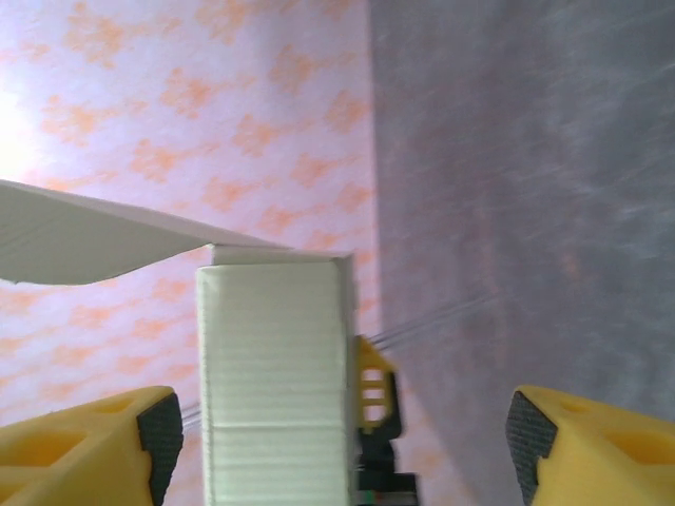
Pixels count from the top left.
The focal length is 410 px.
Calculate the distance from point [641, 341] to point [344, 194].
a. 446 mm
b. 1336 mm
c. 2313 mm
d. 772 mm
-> a.
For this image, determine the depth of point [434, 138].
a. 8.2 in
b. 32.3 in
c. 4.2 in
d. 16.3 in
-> d.
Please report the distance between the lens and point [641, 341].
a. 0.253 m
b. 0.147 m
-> a.
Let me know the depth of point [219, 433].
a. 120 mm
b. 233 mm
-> a.
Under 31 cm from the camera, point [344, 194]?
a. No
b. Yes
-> a.
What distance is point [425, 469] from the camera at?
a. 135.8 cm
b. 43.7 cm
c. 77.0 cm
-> c.
